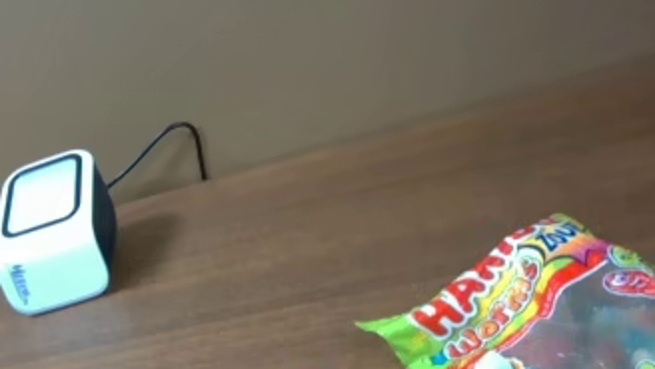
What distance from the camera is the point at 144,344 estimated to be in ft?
1.41

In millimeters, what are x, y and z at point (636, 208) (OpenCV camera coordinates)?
(184, 15, 431)

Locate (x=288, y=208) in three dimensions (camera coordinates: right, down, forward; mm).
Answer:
(-34, 20, 545)

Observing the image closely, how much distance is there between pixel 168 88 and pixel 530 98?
324mm

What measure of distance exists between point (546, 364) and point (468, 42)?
1.190 ft

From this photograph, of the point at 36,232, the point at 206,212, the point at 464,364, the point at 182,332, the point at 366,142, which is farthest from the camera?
the point at 366,142

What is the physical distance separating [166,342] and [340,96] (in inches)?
11.51

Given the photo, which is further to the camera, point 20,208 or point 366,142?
point 366,142

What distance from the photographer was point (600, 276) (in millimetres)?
330

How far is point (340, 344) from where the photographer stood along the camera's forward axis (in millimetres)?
385

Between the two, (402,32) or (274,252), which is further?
(402,32)

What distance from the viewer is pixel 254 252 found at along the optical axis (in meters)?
0.50

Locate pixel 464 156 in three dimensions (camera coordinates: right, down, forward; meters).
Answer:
(0.106, -0.022, 0.547)

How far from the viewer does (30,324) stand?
1.599 ft

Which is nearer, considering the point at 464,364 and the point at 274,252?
the point at 464,364

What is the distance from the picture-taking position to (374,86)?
0.61 metres

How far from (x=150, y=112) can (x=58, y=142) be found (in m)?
0.10

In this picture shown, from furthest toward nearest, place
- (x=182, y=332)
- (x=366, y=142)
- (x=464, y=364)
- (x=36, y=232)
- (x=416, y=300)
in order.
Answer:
(x=366, y=142) > (x=36, y=232) > (x=182, y=332) > (x=416, y=300) > (x=464, y=364)

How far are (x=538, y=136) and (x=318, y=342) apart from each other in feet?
0.86

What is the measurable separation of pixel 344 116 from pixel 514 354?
1.144 feet

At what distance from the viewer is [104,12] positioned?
559 mm

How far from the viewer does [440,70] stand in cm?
61.2

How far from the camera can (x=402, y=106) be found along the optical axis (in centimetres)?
62.7
